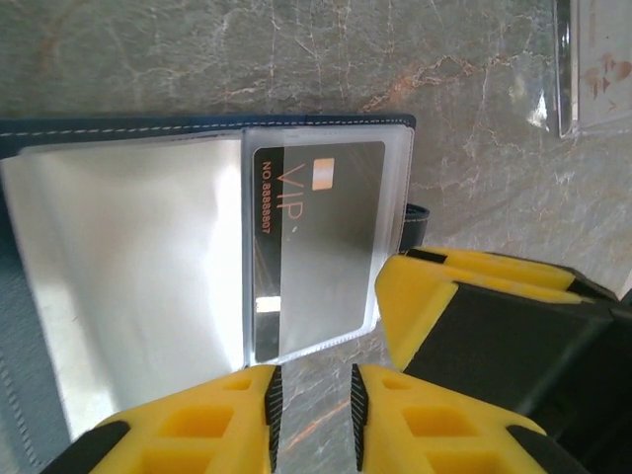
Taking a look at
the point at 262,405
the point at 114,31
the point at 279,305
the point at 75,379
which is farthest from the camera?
the point at 279,305

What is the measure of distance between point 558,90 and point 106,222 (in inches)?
10.47

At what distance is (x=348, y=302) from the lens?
17.2cm

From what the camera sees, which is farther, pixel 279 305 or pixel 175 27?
pixel 279 305

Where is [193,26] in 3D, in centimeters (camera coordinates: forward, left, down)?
(10.8, 3.3, -5.9)

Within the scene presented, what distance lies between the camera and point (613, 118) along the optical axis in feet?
0.811

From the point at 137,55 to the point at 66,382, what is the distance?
0.099 meters

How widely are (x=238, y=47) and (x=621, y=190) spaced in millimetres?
435

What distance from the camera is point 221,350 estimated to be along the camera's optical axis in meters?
0.141

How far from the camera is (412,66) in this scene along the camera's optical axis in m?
0.162

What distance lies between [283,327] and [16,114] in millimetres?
109

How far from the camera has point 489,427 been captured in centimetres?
6.2

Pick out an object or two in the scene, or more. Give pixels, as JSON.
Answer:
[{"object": "clear sleeve", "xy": [128, 257]}]

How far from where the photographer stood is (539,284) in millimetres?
141

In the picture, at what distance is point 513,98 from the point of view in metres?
0.216

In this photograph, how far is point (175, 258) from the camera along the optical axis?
0.119 meters

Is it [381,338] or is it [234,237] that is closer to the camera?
[234,237]

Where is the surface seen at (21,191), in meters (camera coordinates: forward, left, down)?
(0.097, 0.073, -0.012)
